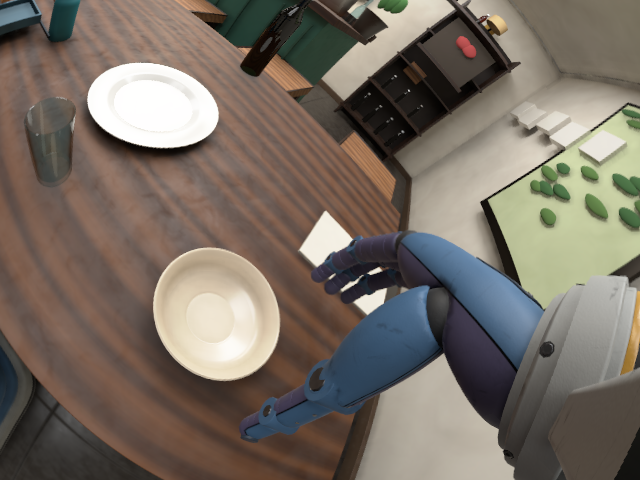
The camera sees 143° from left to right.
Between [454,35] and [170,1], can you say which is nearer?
[170,1]

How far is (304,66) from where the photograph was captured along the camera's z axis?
1.392 meters

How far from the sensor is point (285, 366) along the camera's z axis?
319 mm

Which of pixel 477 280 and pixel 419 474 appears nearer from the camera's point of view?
pixel 477 280

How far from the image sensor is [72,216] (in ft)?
0.667

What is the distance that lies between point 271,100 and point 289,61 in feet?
2.794

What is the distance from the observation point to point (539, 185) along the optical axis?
127.2 centimetres

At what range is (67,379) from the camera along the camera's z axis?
0.135 m

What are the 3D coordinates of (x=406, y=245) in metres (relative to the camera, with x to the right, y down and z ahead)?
(0.041, 0.003, 0.117)

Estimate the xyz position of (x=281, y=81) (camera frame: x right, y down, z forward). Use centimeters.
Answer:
(-17.9, -73.5, 102.4)

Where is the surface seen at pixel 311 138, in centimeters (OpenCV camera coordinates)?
(-2.3, -27.9, 66.7)

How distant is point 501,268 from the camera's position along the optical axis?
1307 mm

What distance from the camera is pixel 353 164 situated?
76.8 cm

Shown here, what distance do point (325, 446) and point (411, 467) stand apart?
98.8 cm

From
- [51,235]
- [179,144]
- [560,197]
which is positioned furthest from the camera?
[560,197]

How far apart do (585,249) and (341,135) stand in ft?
8.967

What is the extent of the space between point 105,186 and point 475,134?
4.105 metres

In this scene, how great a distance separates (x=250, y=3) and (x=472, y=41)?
92.68 inches

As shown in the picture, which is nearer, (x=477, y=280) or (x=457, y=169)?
(x=477, y=280)

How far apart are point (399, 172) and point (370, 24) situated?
8.725 ft

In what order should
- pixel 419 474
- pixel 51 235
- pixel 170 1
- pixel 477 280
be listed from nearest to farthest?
pixel 477 280 < pixel 51 235 < pixel 170 1 < pixel 419 474

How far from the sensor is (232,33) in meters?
1.162

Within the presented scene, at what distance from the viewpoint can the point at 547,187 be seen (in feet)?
3.905
